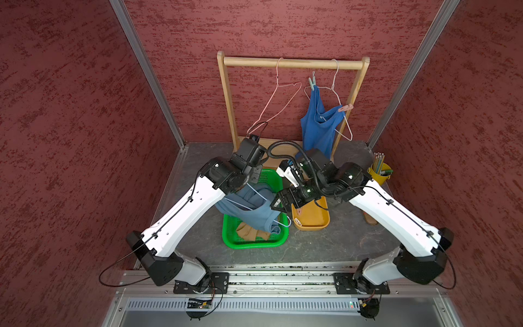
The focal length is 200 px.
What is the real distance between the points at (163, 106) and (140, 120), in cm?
19.6
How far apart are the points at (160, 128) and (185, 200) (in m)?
0.769
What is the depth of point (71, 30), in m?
0.563
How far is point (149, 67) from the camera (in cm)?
88.7
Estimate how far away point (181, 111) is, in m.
1.093
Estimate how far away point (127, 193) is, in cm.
78.8
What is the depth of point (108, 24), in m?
0.698
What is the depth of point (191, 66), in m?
0.899
